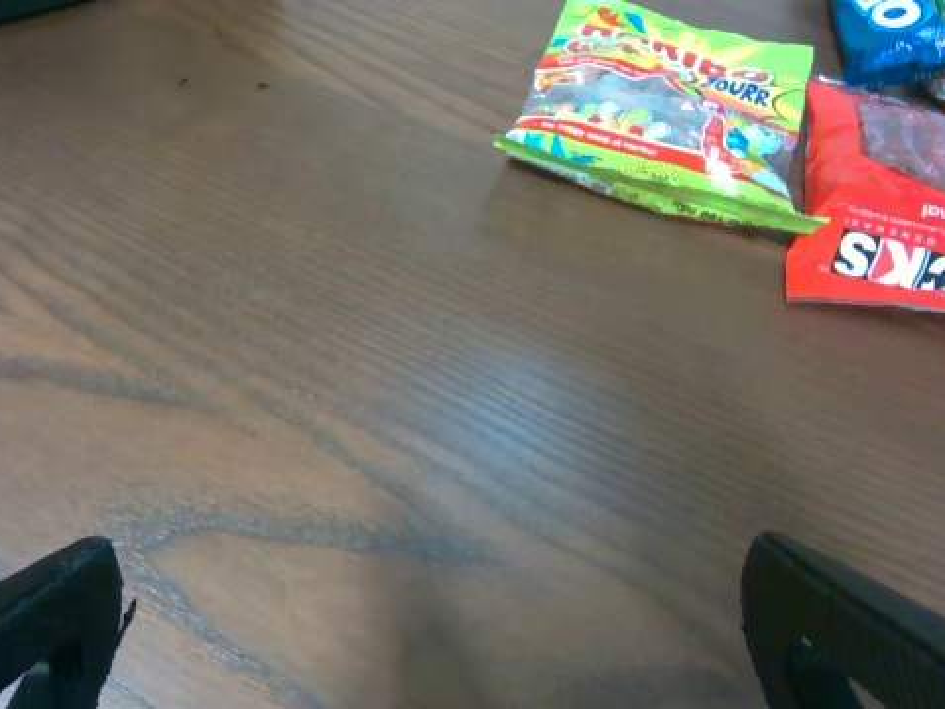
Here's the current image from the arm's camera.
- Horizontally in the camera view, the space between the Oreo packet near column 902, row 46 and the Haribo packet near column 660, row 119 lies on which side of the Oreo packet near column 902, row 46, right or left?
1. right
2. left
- 2
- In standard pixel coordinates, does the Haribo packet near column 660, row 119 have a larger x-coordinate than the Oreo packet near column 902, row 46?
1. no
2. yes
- 1
